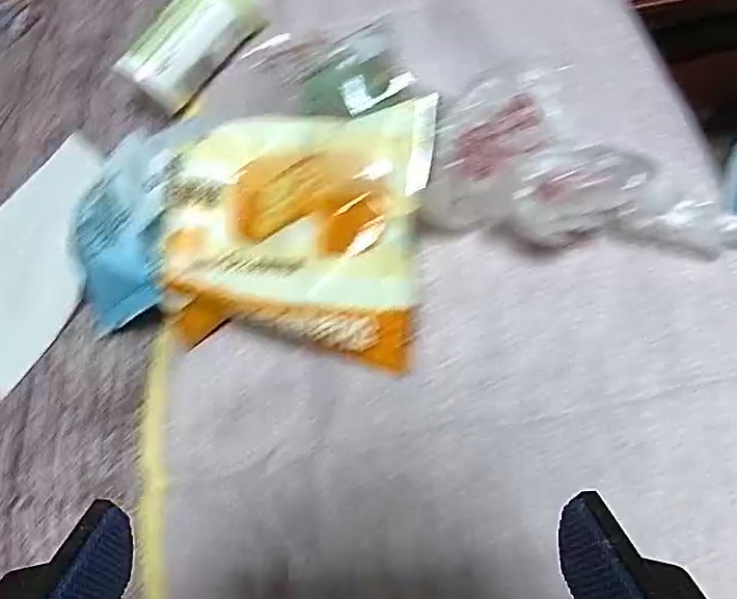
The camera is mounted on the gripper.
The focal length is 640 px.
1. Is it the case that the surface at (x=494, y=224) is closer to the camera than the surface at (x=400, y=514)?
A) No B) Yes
A
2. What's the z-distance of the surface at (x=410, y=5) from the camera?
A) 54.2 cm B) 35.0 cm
B
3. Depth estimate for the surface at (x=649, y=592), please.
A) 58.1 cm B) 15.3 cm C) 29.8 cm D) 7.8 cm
D
